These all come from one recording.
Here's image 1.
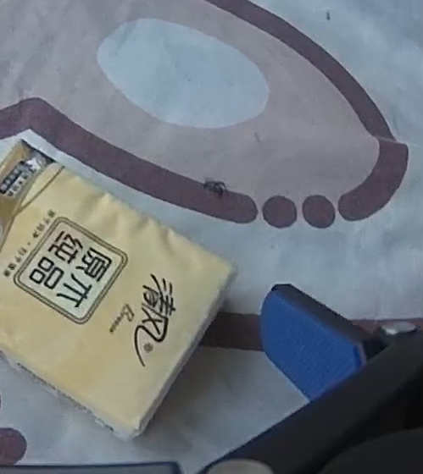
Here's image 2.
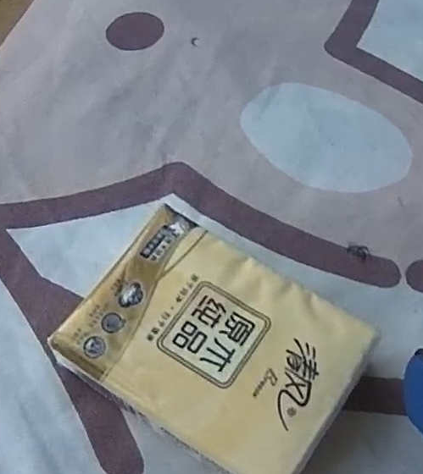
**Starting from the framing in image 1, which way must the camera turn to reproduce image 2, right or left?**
left

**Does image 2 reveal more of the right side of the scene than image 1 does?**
no

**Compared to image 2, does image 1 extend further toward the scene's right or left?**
right

